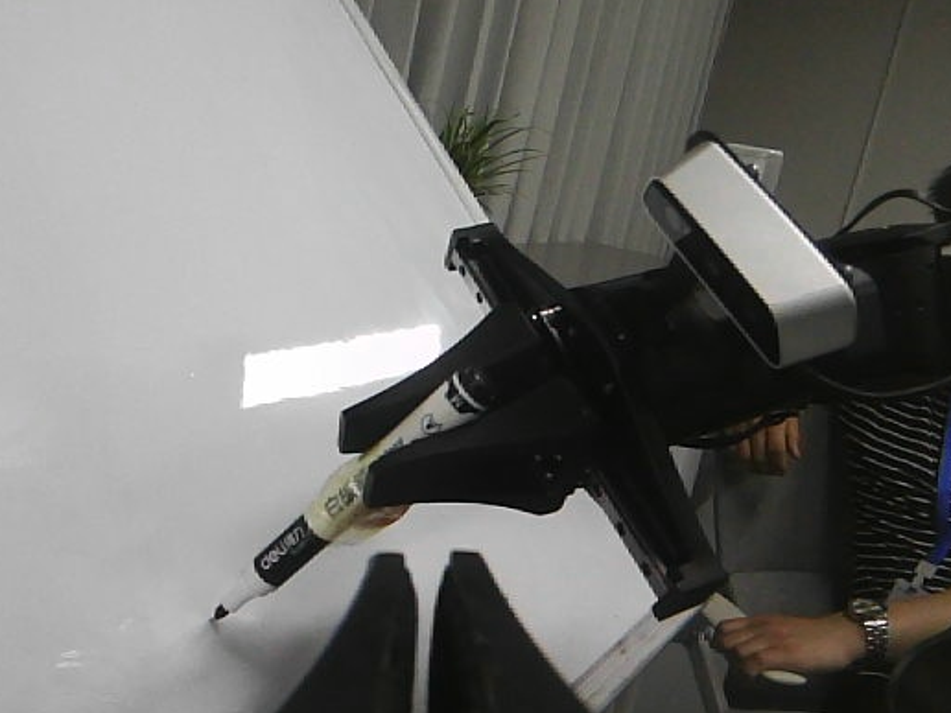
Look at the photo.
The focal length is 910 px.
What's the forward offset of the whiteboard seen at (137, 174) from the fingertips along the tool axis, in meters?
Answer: Looks like 0.35 m.
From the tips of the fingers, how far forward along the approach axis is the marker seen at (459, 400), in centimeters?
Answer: Approx. 18 cm.
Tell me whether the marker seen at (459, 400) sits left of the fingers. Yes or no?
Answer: No
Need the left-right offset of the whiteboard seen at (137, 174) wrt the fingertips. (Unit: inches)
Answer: Something like 5 in left.
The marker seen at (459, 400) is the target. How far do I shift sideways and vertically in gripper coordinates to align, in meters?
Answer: It's 0.01 m right and 0.05 m down.
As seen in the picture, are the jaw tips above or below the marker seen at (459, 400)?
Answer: The jaw tips appear below the marker seen at (459, 400) in the picture.
